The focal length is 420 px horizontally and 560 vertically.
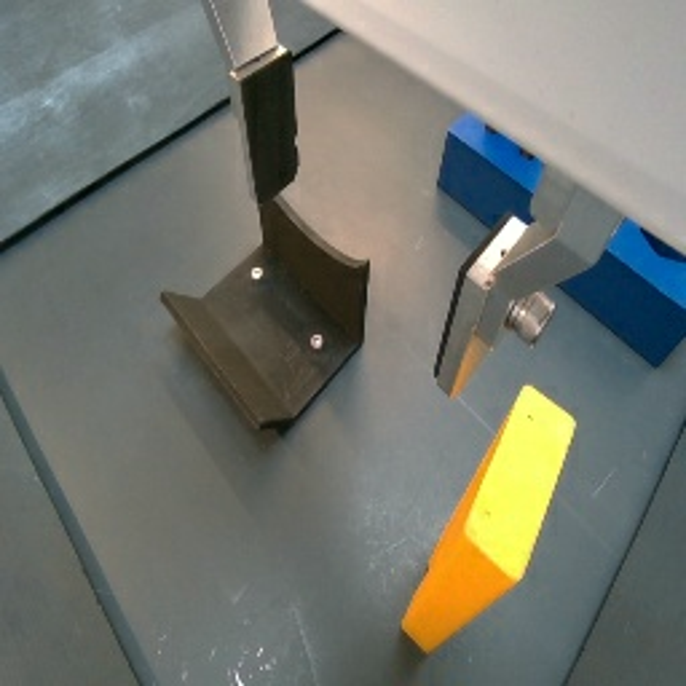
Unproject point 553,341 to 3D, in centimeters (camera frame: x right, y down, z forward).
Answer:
(18.2, -0.1, 34.7)

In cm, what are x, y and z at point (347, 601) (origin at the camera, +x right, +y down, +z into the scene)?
(0.7, 12.3, 26.3)

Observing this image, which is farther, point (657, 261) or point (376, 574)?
point (657, 261)

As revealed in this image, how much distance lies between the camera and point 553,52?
0.063 meters

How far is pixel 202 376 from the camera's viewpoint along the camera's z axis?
1.089ft

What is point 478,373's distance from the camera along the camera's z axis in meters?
0.334

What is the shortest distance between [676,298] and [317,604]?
0.303 meters

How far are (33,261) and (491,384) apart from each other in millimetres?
415

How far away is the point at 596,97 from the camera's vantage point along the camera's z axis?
0.061m

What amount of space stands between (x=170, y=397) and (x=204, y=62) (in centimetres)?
30.8

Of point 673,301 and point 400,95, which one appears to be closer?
point 673,301

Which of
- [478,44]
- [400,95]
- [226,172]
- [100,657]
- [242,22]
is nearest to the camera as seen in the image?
[478,44]

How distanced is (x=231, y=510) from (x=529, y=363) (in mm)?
246

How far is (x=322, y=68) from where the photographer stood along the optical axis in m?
0.522

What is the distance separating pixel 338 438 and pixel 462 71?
0.253 meters

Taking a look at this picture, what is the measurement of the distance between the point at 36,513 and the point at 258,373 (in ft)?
0.523

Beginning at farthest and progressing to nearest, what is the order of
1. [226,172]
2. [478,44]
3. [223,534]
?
[226,172], [223,534], [478,44]

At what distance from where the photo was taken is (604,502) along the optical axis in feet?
0.949

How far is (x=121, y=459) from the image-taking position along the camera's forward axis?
303 millimetres

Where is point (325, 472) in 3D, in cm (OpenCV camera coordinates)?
(-0.7, 7.0, 29.9)

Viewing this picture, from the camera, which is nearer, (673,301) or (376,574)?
(376,574)

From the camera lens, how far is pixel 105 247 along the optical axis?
15.43 inches

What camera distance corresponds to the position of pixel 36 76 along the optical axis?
396 mm
